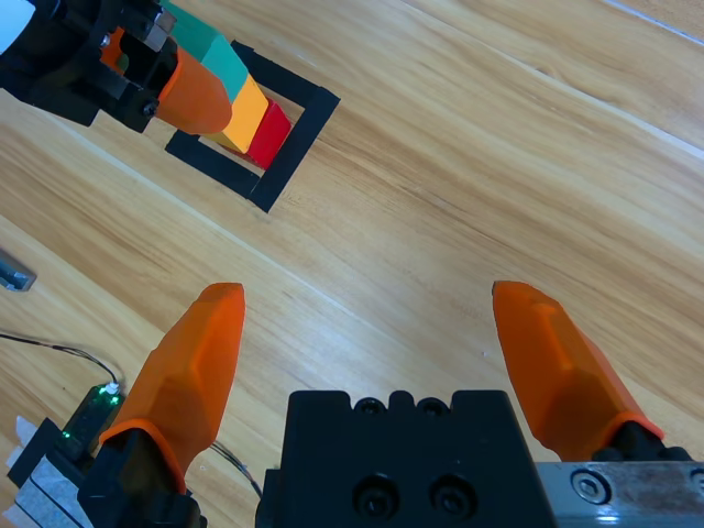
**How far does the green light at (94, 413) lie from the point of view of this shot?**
The estimated depth of the green light at (94, 413) from the camera is 31.9 centimeters.

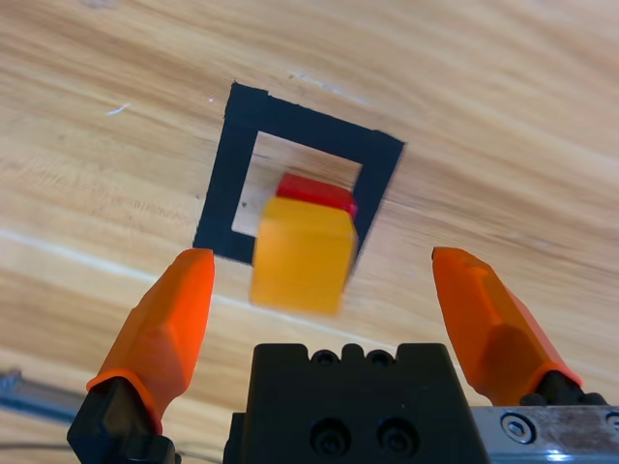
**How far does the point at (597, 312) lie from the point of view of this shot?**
The estimated depth of the point at (597, 312) from the camera is 25.3 centimeters.

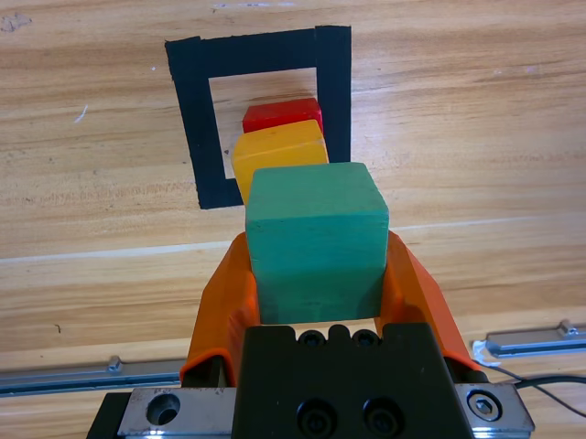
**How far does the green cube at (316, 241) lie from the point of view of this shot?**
The estimated depth of the green cube at (316, 241) from the camera is 10.2 centimeters.

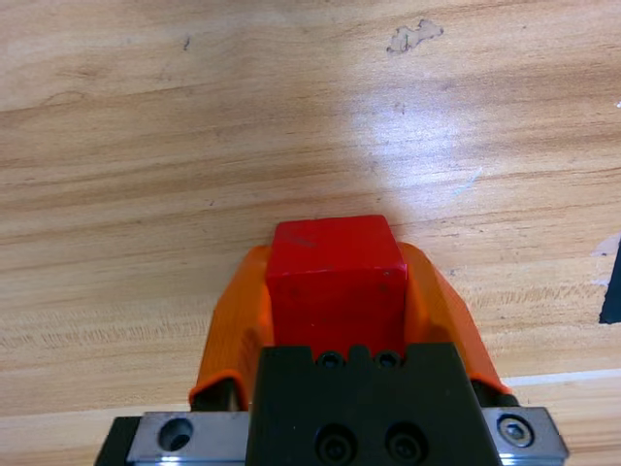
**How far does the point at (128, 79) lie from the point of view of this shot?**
The estimated depth of the point at (128, 79) from the camera is 12.5 centimeters.

